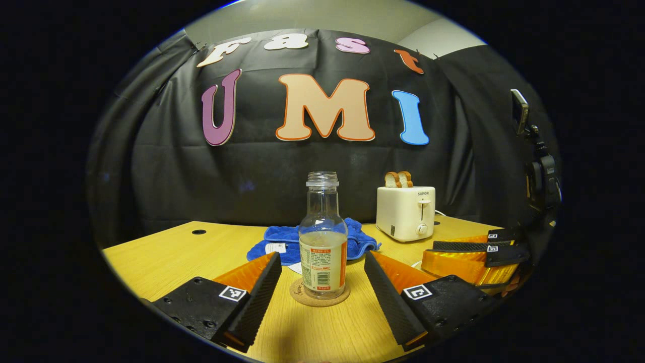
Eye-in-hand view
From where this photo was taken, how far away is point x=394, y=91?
Roughly 546 millimeters.
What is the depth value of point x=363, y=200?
Roughly 556 millimeters.
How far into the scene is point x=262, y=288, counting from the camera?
Roughly 84 millimeters.
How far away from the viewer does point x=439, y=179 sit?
Roughly 584 millimeters.
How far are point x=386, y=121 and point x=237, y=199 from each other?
Roughly 644 millimeters.
